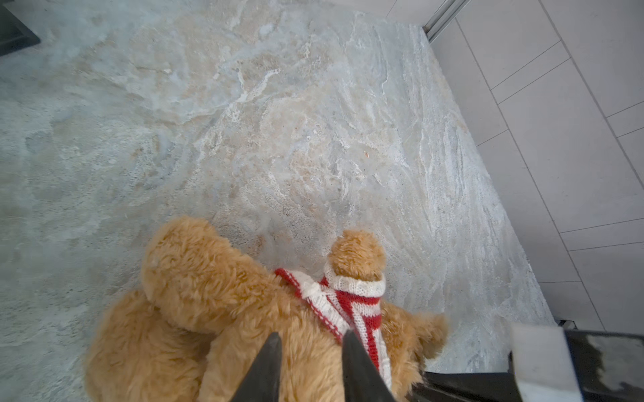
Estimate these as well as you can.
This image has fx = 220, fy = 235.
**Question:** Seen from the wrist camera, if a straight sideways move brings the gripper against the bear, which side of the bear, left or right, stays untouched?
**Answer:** left

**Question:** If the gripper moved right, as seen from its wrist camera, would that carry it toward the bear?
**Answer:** no

